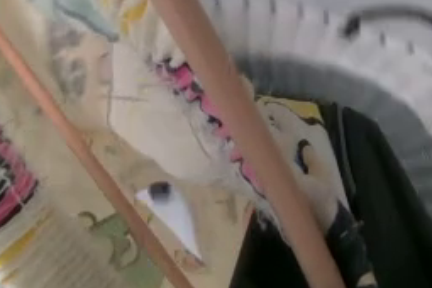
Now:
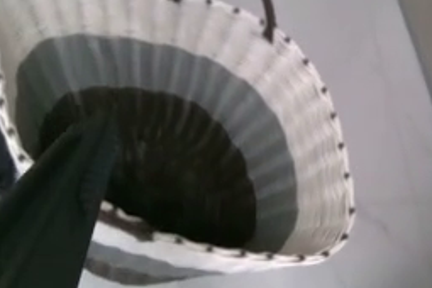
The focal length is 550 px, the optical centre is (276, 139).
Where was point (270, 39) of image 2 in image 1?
out of view
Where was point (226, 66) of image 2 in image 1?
[386, 89]
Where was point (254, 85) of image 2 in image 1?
[415, 109]
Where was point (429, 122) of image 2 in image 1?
out of view
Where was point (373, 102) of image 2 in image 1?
out of view
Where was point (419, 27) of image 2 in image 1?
out of view
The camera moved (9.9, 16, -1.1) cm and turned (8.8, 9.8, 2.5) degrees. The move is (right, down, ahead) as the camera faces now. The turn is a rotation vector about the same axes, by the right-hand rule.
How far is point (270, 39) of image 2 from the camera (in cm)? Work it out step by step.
In image 1: out of view, so can't triangulate
Estimated depth ≈ 74.5 cm
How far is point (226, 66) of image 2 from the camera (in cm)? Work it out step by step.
In image 1: (386, 89)
Lens distortion: small
Without the rotation = (386, 89) rotated by (-8.8, -9.8, -2.5) degrees = (290, 171)
Shift in y = 171 − 66 = 105 px
Pixels from centre = 171 − 139 = 32 px
Depth = (focal length × move down − pixels from centre × move ahead) / shift = (550 × 16 − 32 × (-1.1)) / 105 = (8800 − (-35.2)) / 105 = 8835.2 / 105 = 84.1 cm
